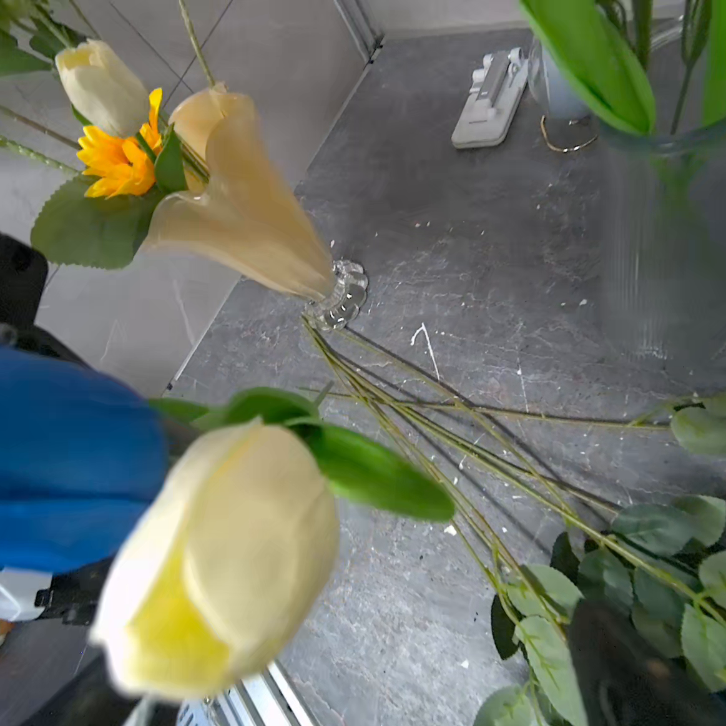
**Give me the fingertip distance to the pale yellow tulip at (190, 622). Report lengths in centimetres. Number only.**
5.3

